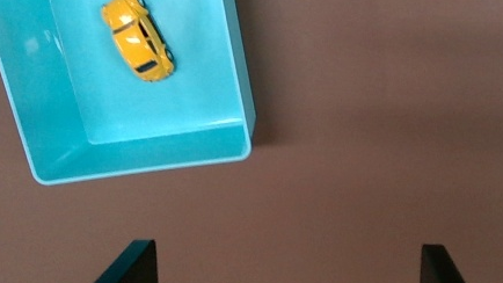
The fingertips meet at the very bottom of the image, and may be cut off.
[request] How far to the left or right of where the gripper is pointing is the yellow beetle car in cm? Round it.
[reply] 20 centimetres left
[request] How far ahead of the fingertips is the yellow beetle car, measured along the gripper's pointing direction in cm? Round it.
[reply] 36 centimetres
